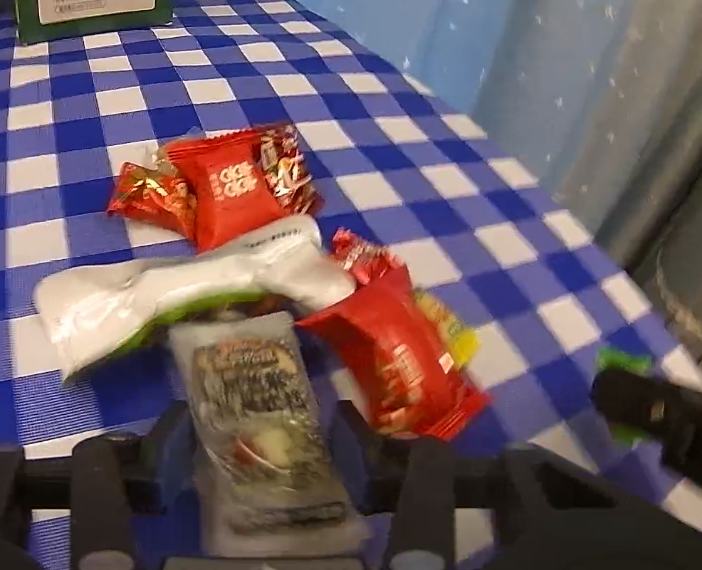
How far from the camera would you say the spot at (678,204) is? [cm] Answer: 105.0 cm
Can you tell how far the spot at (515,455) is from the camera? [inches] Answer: 3.7 in
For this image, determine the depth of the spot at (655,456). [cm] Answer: 20.3 cm
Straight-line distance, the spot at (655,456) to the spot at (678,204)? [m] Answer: 1.084 m
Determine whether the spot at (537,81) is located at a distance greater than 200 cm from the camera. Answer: Nope
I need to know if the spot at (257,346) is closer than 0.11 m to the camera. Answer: Nope
